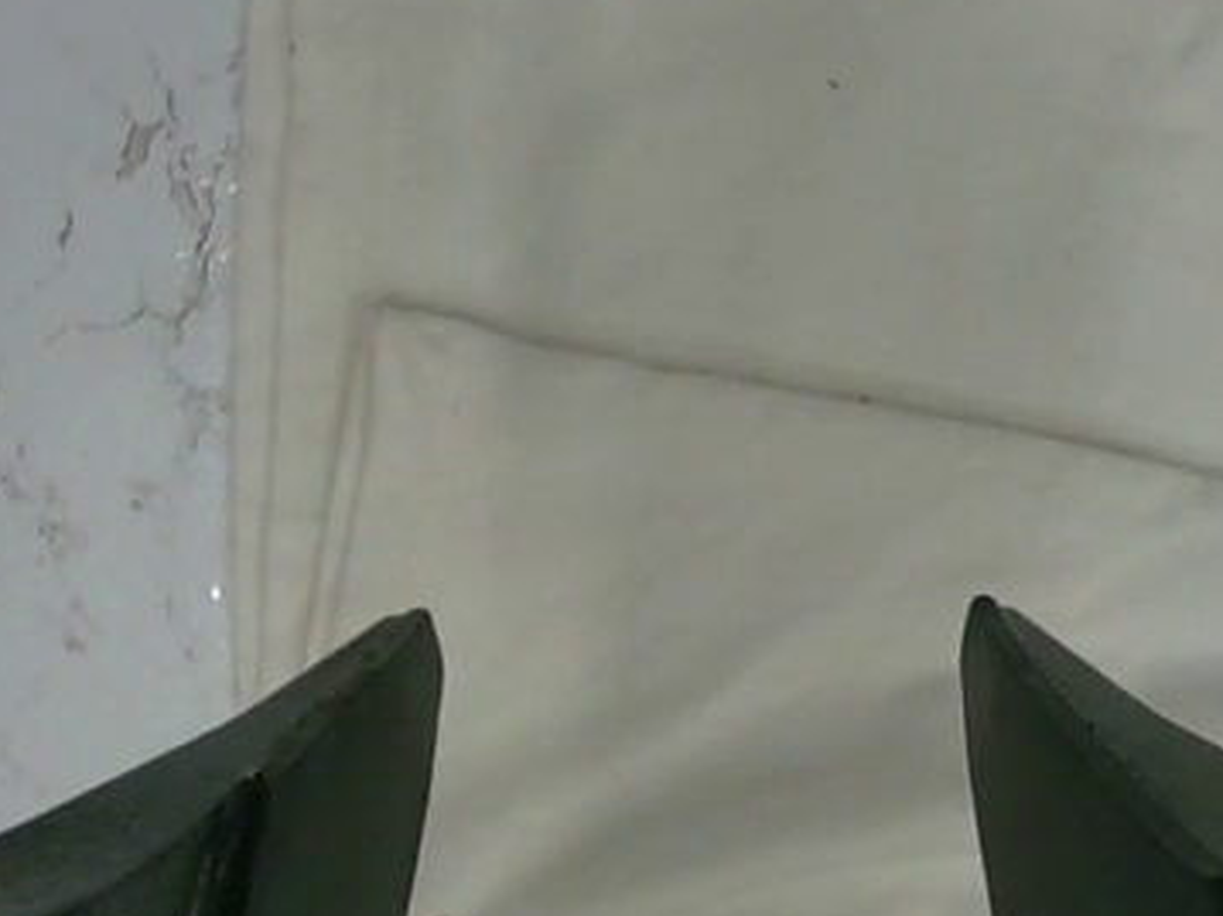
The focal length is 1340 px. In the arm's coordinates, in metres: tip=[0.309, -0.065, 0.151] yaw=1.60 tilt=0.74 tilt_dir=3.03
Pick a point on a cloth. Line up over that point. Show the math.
Cloth: at (702, 582)
Going straight down, the gripper lands at: (619, 472)
Gap right in the picture ≈ 0.018 m
Gap up in the picture ≈ -0.025 m
Picture right, in the arm's axes = (cos(yaw), sin(yaw)) = (cos(1.60), sin(1.60)) = (-0.029, 1.000)
Picture up, in the arm's axes = (-sin(yaw), cos(yaw)) = (-1.000, -0.029)
Move = gap right * picture right + gap up * picture up = 0.018 * (-0.029, 1.000) + (-0.025) * (-1.000, -0.029) = (0.024, 0.019) m
New position = tip + move = (0.309, -0.065) + (0.024, 0.019) = (0.333, -0.046) m
Distance to move = sqrt(0.024^2 + 0.019^2) = 0.031 m
Lined up already (within 0.02 m)? 0.031 >= 0.02, so no
